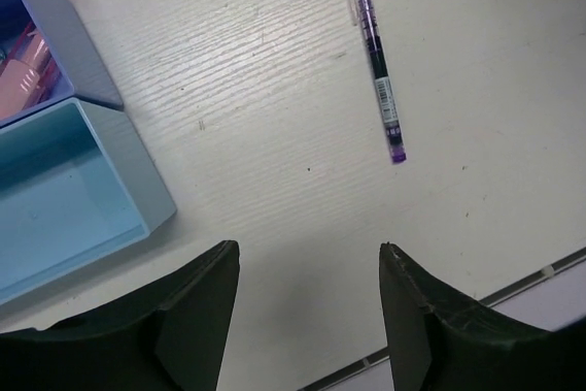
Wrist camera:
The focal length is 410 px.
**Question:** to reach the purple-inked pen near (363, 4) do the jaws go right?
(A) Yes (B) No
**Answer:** (A)

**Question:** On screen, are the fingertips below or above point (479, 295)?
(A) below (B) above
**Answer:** (B)

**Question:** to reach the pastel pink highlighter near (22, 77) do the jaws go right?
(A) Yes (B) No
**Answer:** (B)

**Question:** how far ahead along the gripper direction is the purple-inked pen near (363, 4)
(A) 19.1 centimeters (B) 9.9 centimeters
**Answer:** (A)

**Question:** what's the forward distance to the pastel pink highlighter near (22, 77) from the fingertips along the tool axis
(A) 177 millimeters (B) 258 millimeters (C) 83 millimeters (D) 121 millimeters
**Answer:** (D)

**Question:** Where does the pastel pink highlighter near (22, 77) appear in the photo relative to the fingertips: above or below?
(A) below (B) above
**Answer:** (B)

